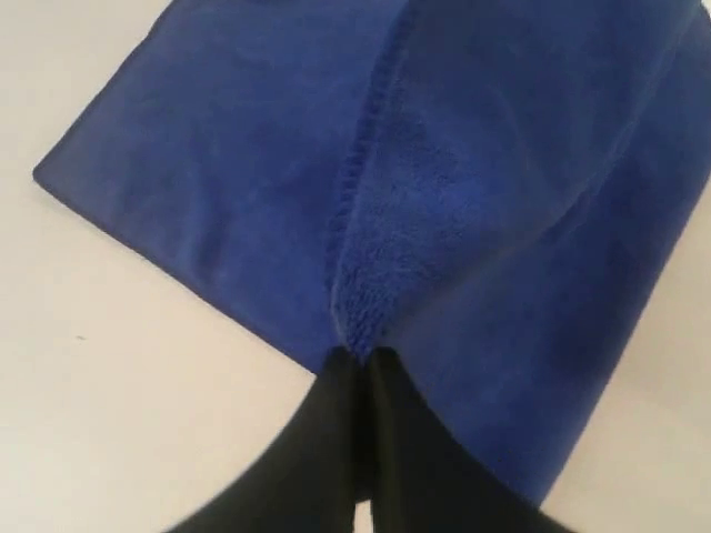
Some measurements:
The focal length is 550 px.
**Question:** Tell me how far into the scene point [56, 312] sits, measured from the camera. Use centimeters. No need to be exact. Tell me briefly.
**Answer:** Looking through the camera, point [56, 312] is about 37 cm away.

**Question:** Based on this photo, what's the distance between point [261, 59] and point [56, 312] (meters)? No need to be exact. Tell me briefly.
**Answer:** The distance of point [261, 59] from point [56, 312] is about 0.23 m.

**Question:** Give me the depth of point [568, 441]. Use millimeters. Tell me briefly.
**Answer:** Relative to the camera, point [568, 441] sits at a depth of 294 mm.

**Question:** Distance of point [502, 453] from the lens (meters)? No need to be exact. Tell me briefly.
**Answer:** Along the camera's viewing axis, point [502, 453] is 0.29 m out.

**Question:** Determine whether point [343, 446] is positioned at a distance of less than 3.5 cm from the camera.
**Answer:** no

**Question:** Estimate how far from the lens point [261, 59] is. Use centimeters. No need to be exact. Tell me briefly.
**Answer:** Looking through the camera, point [261, 59] is about 40 cm away.

